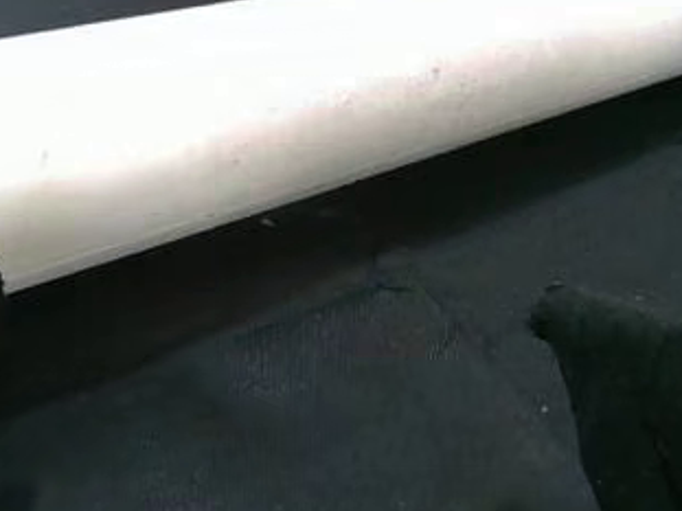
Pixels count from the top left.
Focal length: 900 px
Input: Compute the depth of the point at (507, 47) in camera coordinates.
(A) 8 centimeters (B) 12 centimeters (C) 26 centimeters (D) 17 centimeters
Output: (D) 17 centimeters
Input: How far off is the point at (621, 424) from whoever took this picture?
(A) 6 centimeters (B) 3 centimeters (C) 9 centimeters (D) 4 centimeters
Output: (C) 9 centimeters
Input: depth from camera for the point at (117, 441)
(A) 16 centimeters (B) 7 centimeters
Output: (A) 16 centimeters
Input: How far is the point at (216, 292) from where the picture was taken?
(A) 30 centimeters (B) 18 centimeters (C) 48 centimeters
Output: (B) 18 centimeters
